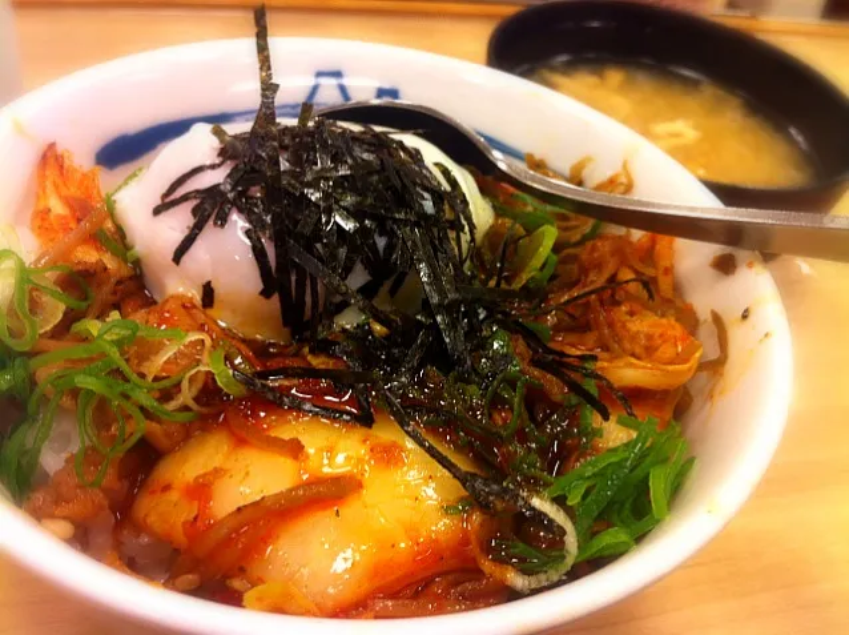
Input: Give me the range from the camera to the black seaweed strip near (466, 478).
[A] 7 in
[B] 4 in
Output: [A]
